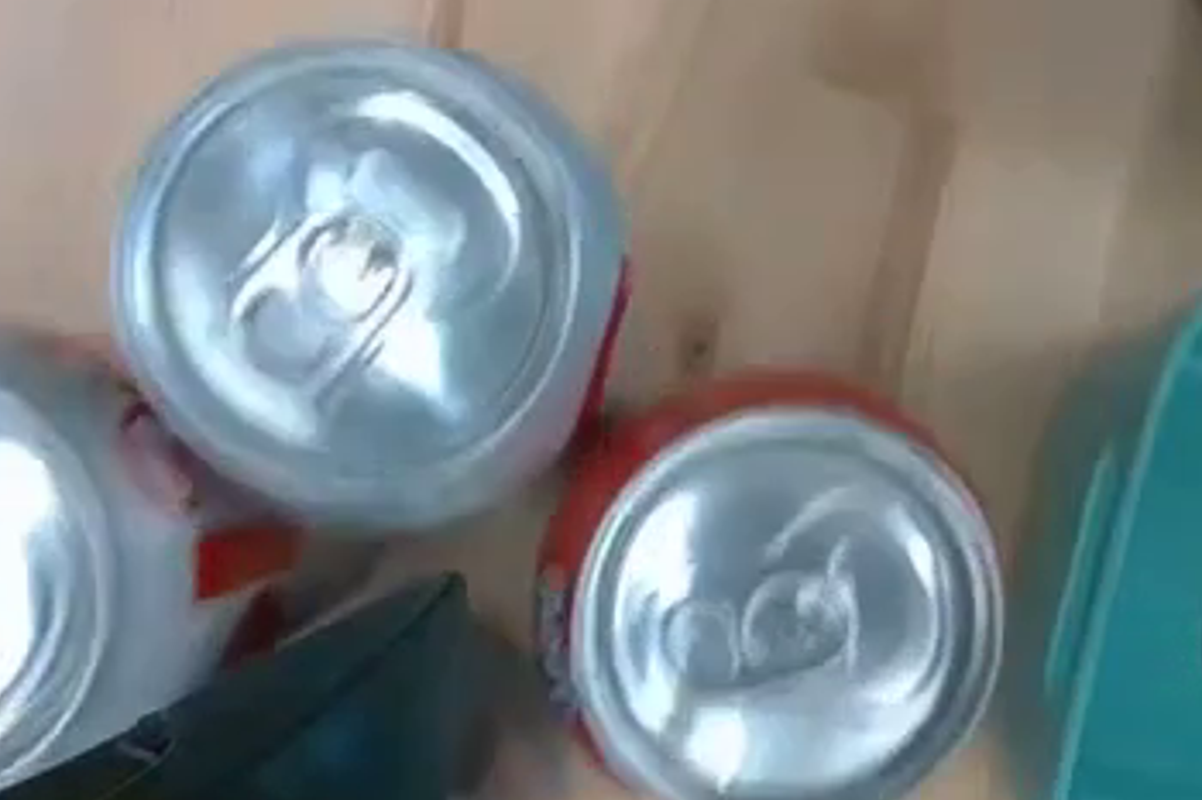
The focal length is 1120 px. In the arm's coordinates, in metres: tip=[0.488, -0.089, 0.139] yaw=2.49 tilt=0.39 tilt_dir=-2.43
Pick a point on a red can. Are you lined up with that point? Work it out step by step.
Red can: pixel (774, 595)
Spot straight below the gripper: (825, 596)
Offset right in the image ≈ -0.006 m
Offset up in the image ≈ 0.000 m
Image right, in the arm's axes = (cos(yaw), sin(yaw)) = (cos(2.49), sin(2.49)) = (-0.795, 0.606)
Image up, in the arm's axes = (-sin(yaw), cos(yaw)) = (-0.606, -0.795)
Move = offset right × image right + offset up × image up = -0.006 × (-0.795, 0.606) + 0.000 × (-0.606, -0.795) = (0.005, -0.004) m
New position = tip + move = (0.488, -0.089) + (0.005, -0.004) = (0.493, -0.093) m
Length of the move = √(0.005² + (-0.004)²) = 0.006 m
Lined up (within 0.02 m)? 0.006 < 0.02, so yes
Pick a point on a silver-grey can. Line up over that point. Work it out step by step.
Silver-grey can: pixel (369, 245)
Spot straight below the gripper: (825, 596)
Offset right in the image ≈ -0.055 m
Offset up in the image ≈ 0.042 m
Image right, in the arm's axes = (cos(yaw), sin(yaw)) = (cos(2.49), sin(2.49)) = (-0.795, 0.606)
Image up, in the arm's axes = (-sin(yaw), cos(yaw)) = (-0.606, -0.795)
Move = offset right × image right + offset up × image up = -0.055 × (-0.795, 0.606) + 0.042 × (-0.606, -0.795) = (0.018, -0.067) m
New position = tip + move = (0.488, -0.089) + (0.018, -0.067) = (0.506, -0.156) m
Length of the move = √(0.018² + (-0.067)²) = 0.069 m
Lined up before moving (within 0.02 m)? 0.069 ≥ 0.02, so no
